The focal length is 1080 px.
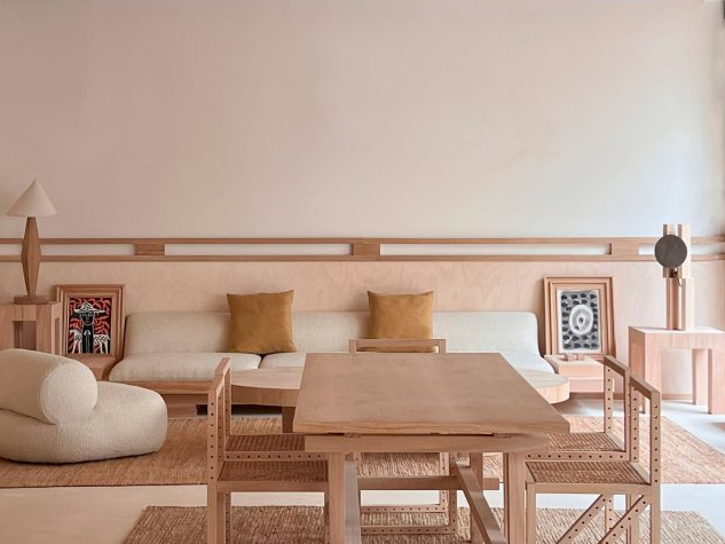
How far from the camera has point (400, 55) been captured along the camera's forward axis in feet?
26.1

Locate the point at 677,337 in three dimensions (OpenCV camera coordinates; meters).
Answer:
(2.17, 0.45, 7.48)

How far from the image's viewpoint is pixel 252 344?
761cm

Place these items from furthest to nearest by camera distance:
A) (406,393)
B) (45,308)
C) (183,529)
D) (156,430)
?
(45,308), (156,430), (183,529), (406,393)

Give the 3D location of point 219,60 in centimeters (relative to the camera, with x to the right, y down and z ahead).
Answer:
(-106, -157, 794)

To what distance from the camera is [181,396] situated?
729 cm

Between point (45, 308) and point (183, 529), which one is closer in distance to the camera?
point (183, 529)

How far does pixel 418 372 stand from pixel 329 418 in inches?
37.5

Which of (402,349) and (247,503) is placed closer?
(247,503)

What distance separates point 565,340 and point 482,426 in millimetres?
4817

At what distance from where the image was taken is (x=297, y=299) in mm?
8025

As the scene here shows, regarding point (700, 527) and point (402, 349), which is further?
point (402, 349)

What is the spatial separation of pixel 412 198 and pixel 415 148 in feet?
1.23

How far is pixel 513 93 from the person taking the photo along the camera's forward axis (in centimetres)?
799

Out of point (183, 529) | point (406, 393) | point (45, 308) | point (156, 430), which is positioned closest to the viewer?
point (406, 393)

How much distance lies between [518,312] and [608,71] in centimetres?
190

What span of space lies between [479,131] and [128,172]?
8.59 feet

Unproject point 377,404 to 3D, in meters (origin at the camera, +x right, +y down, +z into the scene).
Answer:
(0.05, 0.44, 3.56)

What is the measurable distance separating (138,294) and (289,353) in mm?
1288

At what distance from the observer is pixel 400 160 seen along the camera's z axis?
8019 millimetres

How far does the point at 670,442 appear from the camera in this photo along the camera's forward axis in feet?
21.7

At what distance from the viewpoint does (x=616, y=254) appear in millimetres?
8030

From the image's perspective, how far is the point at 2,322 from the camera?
7.49 meters
